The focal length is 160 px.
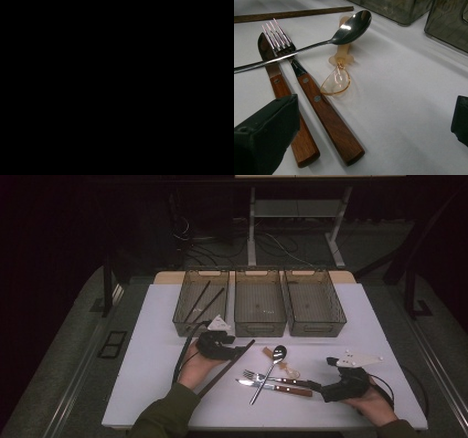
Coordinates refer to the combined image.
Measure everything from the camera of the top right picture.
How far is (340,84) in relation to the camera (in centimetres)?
15.3

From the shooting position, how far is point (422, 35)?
0.191 metres

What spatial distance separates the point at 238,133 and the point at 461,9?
192 mm

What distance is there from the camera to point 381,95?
0.146 meters

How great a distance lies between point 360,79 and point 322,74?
4.0 centimetres

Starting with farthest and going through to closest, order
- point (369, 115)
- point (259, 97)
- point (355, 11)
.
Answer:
point (355, 11), point (259, 97), point (369, 115)

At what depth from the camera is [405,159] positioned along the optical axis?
111 mm

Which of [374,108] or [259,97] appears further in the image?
[259,97]

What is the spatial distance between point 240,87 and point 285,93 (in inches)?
2.40

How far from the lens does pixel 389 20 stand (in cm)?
21.6

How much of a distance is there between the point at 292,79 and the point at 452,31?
0.177 m

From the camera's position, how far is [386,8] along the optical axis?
208 mm

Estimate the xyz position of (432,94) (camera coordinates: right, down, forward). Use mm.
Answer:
(74, 6, 140)

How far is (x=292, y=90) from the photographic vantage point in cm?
16.1

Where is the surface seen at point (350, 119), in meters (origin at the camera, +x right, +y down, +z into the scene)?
(0.000, 0.027, 0.136)

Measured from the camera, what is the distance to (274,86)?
0.157m

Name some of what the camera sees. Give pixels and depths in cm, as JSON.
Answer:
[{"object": "fork", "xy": [322, 109], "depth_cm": 13.5}]
